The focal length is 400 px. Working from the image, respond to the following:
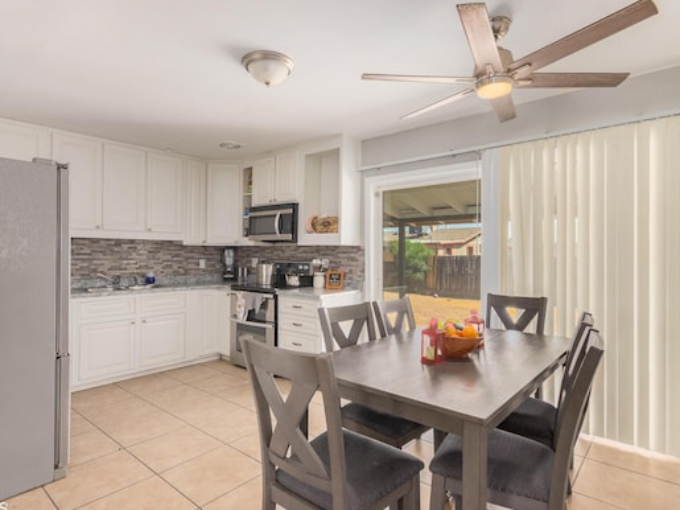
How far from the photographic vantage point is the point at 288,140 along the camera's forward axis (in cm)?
416

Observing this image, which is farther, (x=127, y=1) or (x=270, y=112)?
(x=270, y=112)

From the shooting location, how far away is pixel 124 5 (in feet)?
6.17

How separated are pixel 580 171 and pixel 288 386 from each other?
3.02 meters

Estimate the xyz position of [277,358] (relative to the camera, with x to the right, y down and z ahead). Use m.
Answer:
(-0.21, 0.34, 1.32)

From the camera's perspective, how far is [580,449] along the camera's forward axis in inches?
103

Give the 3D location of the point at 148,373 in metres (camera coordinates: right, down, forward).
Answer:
(-2.01, 1.24, 4.19)

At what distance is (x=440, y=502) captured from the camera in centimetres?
150

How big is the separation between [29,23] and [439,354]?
2.61 meters

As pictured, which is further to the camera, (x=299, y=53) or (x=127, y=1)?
(x=299, y=53)

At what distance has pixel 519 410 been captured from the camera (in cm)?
202

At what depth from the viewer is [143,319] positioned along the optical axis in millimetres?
4085

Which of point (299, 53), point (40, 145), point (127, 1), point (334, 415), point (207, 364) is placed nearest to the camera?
point (334, 415)

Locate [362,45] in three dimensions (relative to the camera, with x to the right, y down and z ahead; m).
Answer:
(0.13, -1.17, 2.23)

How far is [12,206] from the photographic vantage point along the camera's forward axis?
6.76 feet

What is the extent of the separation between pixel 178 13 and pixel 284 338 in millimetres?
2916

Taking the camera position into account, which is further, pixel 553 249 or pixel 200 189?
pixel 200 189

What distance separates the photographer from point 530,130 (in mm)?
3043

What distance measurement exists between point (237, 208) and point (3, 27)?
3.00 meters

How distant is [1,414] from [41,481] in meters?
0.45

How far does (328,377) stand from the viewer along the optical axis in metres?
1.22

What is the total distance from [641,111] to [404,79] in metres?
1.82

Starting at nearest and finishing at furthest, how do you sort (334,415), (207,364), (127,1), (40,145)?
(334,415) → (127,1) → (40,145) → (207,364)
